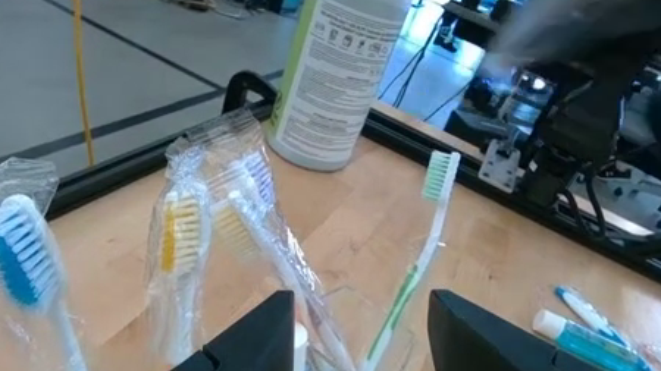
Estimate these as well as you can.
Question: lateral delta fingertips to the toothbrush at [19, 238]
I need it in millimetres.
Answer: left 88 millimetres

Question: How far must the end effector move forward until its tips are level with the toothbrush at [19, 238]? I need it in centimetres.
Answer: 1.8 centimetres

